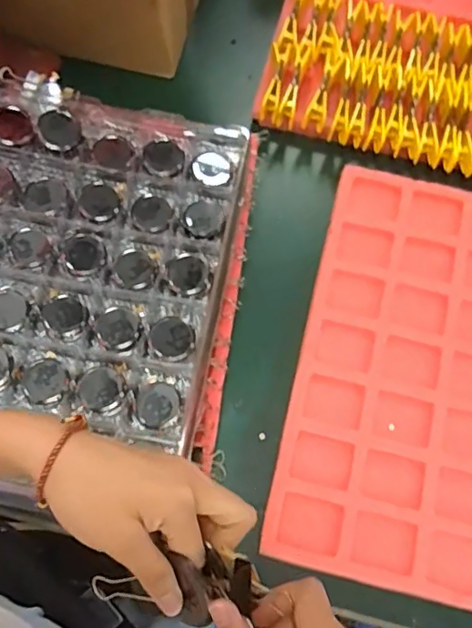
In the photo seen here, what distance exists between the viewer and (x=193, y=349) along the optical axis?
22.25 inches

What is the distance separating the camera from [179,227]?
2.053ft

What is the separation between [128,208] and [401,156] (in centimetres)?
38.6

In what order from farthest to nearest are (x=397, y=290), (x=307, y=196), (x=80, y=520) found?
(x=307, y=196), (x=397, y=290), (x=80, y=520)

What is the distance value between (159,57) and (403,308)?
47.1cm

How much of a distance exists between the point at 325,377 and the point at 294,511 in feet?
0.514

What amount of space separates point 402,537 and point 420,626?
0.306 ft

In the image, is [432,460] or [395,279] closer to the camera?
[432,460]

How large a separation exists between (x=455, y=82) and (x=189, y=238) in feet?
1.440

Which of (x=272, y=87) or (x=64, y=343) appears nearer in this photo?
(x=64, y=343)

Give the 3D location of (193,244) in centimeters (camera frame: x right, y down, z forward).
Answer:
(-4.6, -7.0, 61.7)

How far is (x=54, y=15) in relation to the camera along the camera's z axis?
0.746 metres

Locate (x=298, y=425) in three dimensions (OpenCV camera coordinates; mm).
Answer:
(69, 127, 622)

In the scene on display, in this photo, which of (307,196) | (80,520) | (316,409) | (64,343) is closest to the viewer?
(80,520)

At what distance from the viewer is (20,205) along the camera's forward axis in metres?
0.625

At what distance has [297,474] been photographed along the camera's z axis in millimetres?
600

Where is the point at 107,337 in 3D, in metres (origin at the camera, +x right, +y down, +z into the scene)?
(-0.131, 0.027, 0.570)

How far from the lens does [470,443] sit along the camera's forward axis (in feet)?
2.061

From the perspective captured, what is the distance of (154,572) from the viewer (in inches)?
11.46

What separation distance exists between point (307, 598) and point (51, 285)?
424 mm

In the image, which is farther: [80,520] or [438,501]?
[438,501]

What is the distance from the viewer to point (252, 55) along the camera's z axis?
86.4 centimetres

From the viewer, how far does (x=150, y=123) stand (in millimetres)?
676
